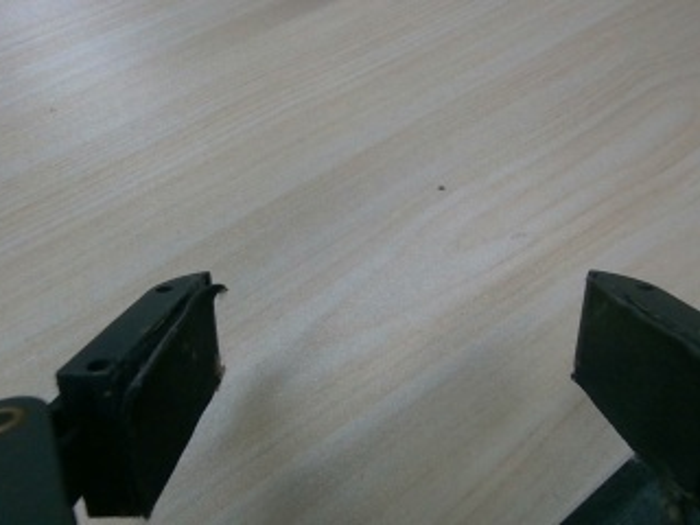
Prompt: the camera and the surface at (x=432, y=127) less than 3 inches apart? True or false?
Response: False.

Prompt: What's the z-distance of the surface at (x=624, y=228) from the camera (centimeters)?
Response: About 13.9 centimeters.

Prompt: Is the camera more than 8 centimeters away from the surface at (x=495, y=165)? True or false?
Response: True.

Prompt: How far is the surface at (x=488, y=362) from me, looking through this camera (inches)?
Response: About 4.8 inches.

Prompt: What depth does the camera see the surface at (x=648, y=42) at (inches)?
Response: About 6.8 inches.

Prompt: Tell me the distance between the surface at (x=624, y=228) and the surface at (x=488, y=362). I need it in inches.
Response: About 2.4 inches.

